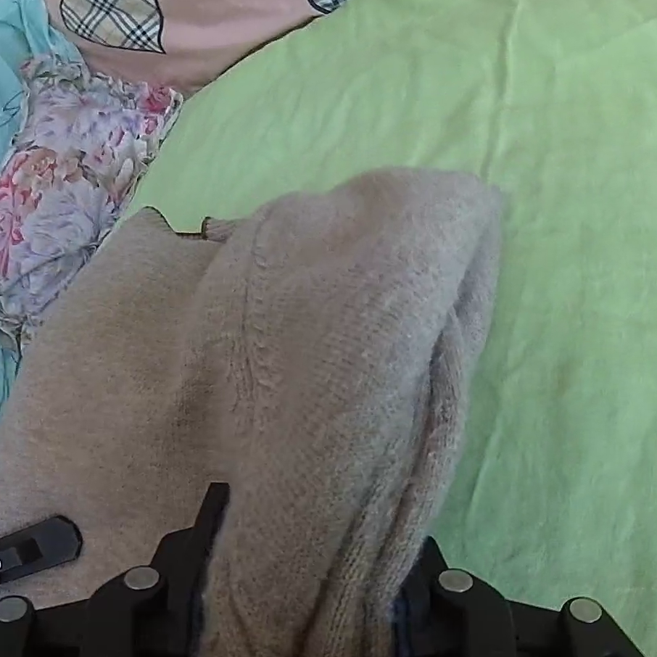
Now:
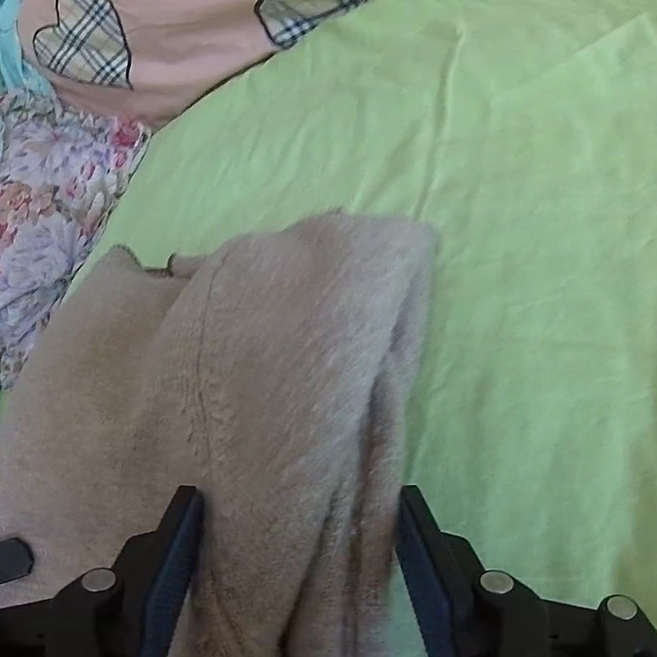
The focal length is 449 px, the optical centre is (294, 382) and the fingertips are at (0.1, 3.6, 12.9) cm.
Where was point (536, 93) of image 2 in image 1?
[602, 62]
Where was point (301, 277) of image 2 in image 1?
[355, 225]
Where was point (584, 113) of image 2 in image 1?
[654, 86]
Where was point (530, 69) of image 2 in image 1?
[594, 38]
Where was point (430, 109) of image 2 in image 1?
[489, 72]
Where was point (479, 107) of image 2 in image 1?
[543, 72]
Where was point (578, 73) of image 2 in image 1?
[644, 46]
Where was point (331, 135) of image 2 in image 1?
[381, 97]
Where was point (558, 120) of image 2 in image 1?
[627, 92]
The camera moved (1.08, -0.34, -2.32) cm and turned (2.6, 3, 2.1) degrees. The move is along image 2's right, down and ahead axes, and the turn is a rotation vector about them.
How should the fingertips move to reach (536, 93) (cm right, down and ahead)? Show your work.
In image 1: (602, 62)
Lens distortion: too large to triangulate
Depth ≈ 18.0 cm
Right of the camera ≈ 13.1 cm
Down from the camera ≈ -15.8 cm
Offset = (right, down, depth) - fingertips = (13.1, -15.8, 18.0) - (0.1, 3.6, 12.9) = (13.0, -19.4, 5.1) cm
If I closed now, would that point be between the fingertips? no
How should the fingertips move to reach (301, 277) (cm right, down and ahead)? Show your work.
In image 1: (355, 225)
Lens distortion: too large to triangulate
Depth ≈ 15.3 cm
Right of the camera = (x - centre x) × depth / focal length = (301 - 294) × 15.3 / 449 = 0.2 cm
Down from the camera = (y - centre y) × depth / focal length = (277 - 382) × 15.3 / 449 = -3.6 cm
Offset = (right, down, depth) - fingertips = (0.2, -3.6, 15.3) - (0.1, 3.6, 12.9) = (0.1, -7.2, 2.4) cm
If I closed now, would that point be between the fingertips? no
